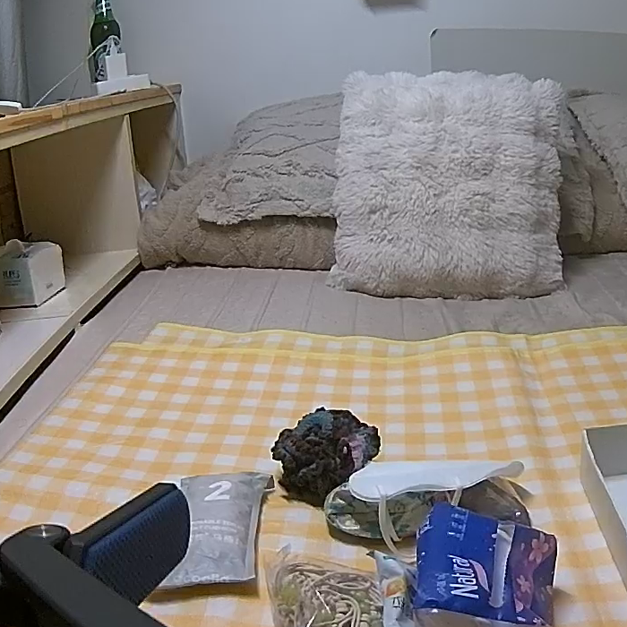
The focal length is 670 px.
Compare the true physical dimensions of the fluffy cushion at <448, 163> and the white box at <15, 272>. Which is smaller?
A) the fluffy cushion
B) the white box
B

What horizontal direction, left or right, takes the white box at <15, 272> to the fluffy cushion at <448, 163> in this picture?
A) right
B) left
A

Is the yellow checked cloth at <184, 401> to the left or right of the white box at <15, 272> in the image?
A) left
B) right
B

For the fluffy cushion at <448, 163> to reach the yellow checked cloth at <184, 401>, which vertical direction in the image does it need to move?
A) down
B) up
A

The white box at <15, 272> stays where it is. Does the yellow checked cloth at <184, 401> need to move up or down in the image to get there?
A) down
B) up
B

